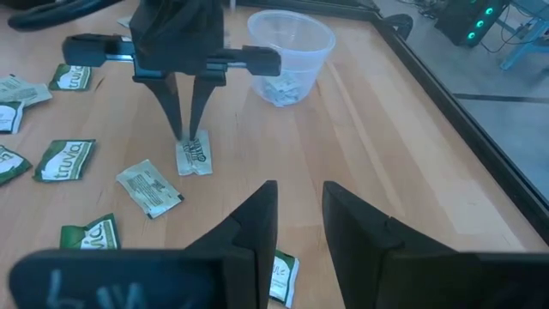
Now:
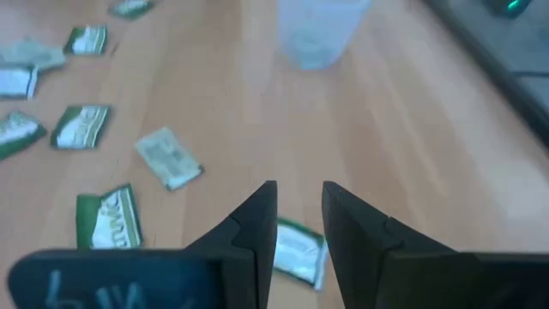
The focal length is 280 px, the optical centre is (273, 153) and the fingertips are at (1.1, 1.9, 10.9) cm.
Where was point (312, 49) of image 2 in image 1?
[285, 88]
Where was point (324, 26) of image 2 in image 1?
[294, 68]
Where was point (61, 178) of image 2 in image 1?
[45, 211]
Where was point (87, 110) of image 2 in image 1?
[72, 143]
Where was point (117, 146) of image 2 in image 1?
[100, 179]
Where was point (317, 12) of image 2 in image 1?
[290, 57]
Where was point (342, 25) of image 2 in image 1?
[310, 67]
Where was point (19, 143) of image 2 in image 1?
[4, 177]
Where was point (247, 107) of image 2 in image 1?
[225, 140]
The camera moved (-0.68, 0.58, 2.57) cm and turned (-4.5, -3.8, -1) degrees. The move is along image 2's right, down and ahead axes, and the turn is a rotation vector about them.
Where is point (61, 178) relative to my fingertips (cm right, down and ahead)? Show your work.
In image 1: (45, 211)
Lens distortion: small
With the camera's turn undone = (45, 211) rotated by (4.5, 3.8, 1) degrees = (76, 183)
Shift in x = 76 - 61 = 15 px
Pixels from centre = 76 - 273 = -197 px
Depth = (focal length × move right - pixels from centre × move ahead) / shift = (280 × (-0.68) - (-197) × 2.57) / 15 = (-190.4 - (-506.29)) / 15 = 315.89 / 15 = 21.1 cm
Right of the camera ≈ -16.2 cm
Down from the camera ≈ 1.9 cm
Offset = (right, down, depth) - fingertips = (-16.2, 1.9, 21.1) - (1.1, 1.9, 10.9) = (-17.3, 0.0, 10.2) cm
Between the fingers? no
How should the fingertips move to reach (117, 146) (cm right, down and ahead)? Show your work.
In image 1: (100, 179)
Lens distortion: small
With the camera's turn undone = (100, 179) rotated by (4.5, 3.8, 1) degrees = (125, 154)
Shift in x = 125 - 117 = 8 px, too small to triangulate
Depth ≈ 23.8 cm
Right of the camera = (x - centre x) × depth / focal length = (117 - 273) × 23.8 / 280 = -13.3 cm
Down from the camera = (y - centre y) × depth / focal length = (146 - 153) × 23.8 / 280 = -0.6 cm
Offset = (right, down, depth) - fingertips = (-13.3, -0.6, 23.8) - (1.1, 1.9, 10.9) = (-14.4, -2.5, 12.9) cm
Between the fingers? no
